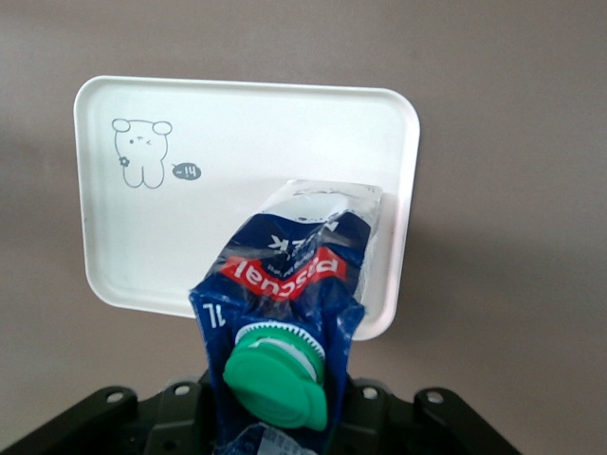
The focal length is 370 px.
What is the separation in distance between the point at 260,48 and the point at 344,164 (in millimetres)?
121

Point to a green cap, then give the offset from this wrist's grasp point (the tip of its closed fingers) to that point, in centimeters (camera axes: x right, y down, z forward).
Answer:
(277, 373), offset (0.2, -1.7, -5.5)

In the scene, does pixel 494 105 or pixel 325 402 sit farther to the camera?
pixel 494 105

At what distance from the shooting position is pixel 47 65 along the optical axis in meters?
0.341

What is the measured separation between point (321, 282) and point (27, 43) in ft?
1.283

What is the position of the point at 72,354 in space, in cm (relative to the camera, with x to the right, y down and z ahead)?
(-26.2, 14.2, 40.9)

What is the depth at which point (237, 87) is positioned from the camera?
318mm

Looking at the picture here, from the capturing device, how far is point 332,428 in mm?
93

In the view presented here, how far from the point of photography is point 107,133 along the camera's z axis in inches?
13.61

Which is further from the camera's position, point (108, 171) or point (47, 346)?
point (47, 346)

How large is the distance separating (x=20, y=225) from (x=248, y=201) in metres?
0.252

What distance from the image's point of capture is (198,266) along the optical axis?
362mm

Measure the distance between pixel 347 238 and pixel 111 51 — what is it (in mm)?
307

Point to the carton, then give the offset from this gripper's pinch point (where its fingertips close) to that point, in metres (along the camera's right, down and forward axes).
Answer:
[299, 275], offset (0.008, -0.042, -0.027)

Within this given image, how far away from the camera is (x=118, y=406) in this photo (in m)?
0.103

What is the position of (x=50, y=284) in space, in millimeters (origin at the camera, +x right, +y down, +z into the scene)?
(-276, 60, 393)

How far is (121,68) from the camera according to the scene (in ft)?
1.087

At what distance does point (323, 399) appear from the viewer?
109 mm

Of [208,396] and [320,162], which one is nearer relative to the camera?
[208,396]
